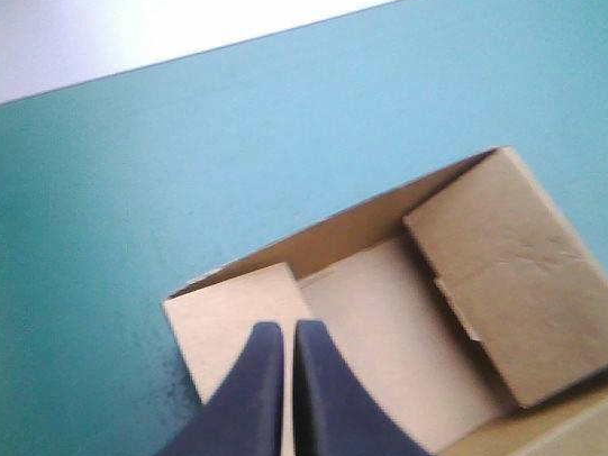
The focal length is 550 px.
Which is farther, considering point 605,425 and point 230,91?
point 230,91

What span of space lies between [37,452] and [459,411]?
339 mm

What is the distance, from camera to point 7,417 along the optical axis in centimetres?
44.3

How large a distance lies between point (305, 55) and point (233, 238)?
238 millimetres

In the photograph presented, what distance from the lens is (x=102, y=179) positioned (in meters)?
0.54

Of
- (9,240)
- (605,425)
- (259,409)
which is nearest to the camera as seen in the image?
(259,409)

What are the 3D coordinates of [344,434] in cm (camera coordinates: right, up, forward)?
(0.5, -2.8, 7.6)

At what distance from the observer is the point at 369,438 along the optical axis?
7.5 centimetres

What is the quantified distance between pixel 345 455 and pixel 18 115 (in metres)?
0.59

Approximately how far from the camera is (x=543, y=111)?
2.024 feet

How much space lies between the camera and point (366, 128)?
0.59 m

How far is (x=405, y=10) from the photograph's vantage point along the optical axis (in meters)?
0.67

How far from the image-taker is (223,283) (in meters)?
0.38

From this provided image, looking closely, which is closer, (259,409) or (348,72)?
(259,409)

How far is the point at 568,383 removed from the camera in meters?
0.41

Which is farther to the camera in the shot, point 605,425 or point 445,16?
point 445,16

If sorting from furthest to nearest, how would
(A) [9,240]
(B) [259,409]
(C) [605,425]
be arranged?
(A) [9,240], (C) [605,425], (B) [259,409]

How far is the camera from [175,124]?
1.871 feet

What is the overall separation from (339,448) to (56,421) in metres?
0.44

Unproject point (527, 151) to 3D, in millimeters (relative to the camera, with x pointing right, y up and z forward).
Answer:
(235, 81, 593)

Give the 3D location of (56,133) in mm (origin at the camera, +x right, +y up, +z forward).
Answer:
(-249, 96, 555)

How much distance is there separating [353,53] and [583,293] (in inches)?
14.27

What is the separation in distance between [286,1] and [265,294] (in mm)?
411
